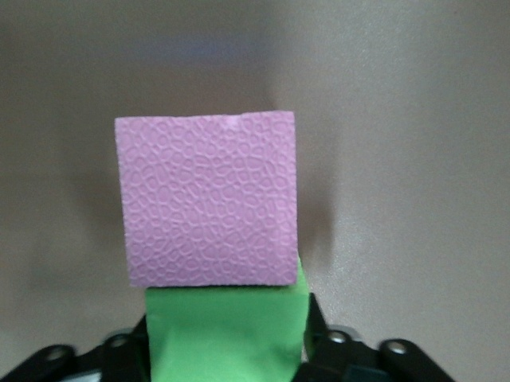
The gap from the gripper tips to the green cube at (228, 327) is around 2.2 inches.
